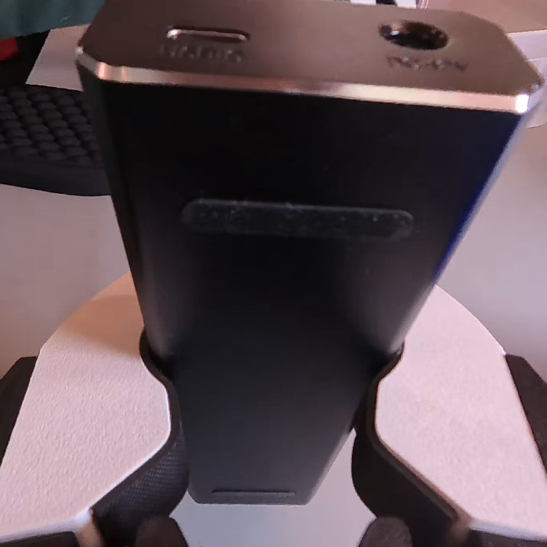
Q: How much distance separates the camera from the upright black rectangular hub near (293, 199), in mm? Roughly is fine.
A: ~57 mm.
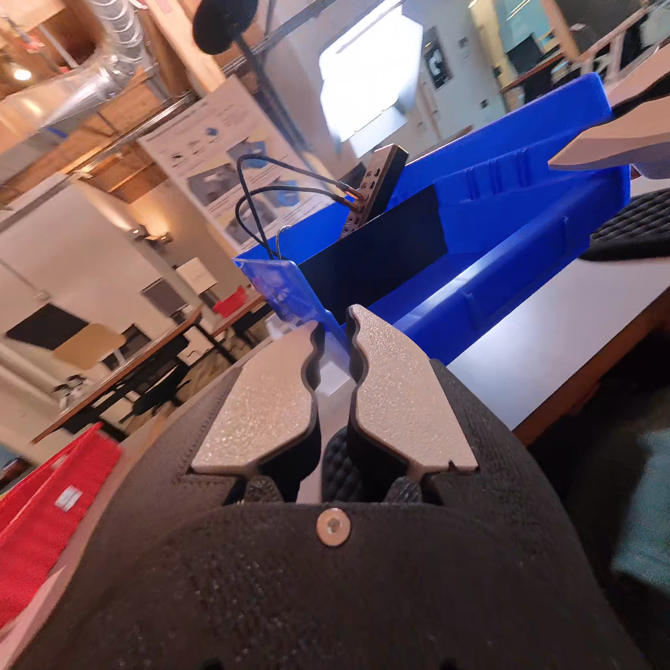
Q: How much distance separates the camera from the black divider near (370, 253), in mm? Roughly is fine.
A: ~264 mm.
